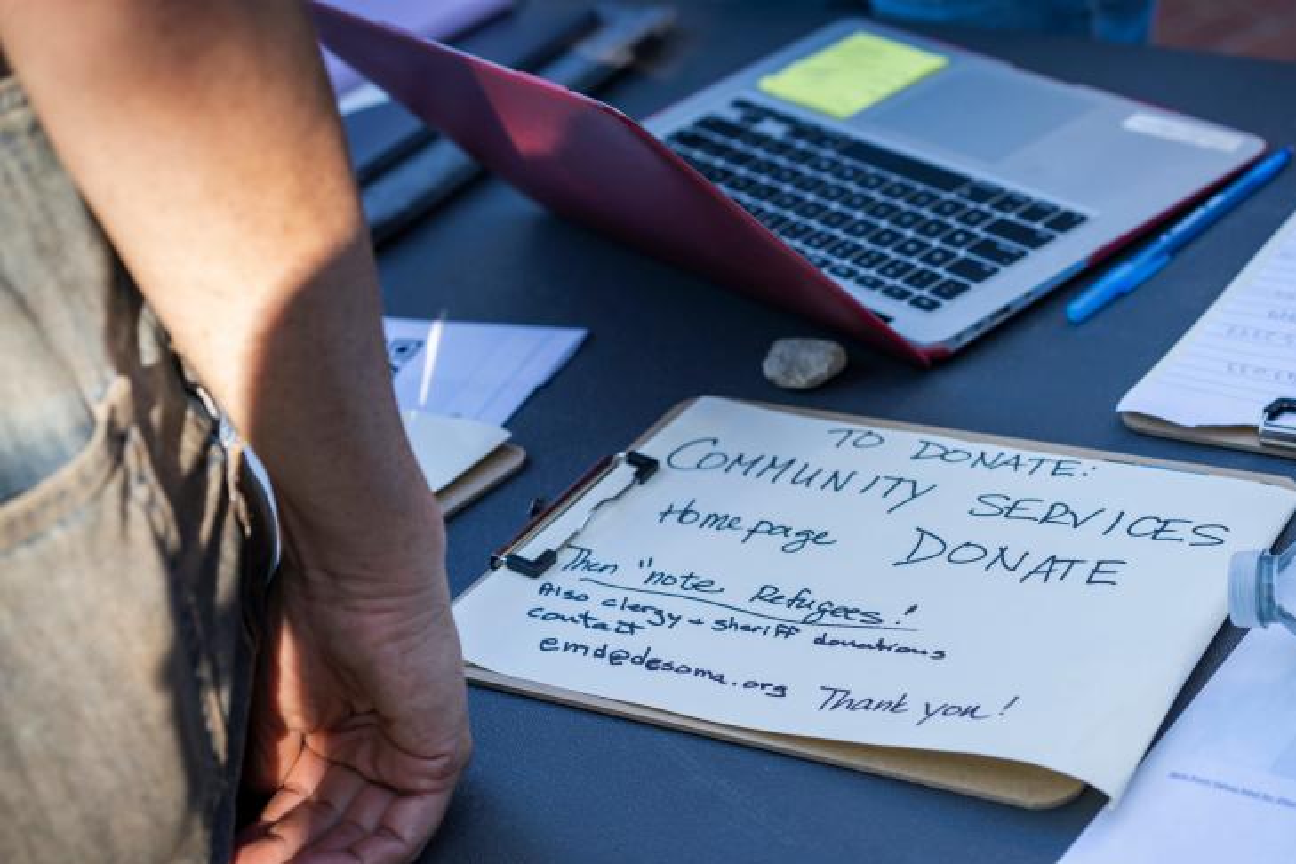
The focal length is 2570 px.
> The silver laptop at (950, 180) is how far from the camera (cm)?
about 131.9 centimeters
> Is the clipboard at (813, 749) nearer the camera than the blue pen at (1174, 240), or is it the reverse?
the clipboard
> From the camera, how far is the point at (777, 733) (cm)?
about 101.8 centimeters
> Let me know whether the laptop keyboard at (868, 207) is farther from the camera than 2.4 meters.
no
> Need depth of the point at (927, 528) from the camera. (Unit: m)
about 1.097 meters
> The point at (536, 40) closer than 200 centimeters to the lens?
yes
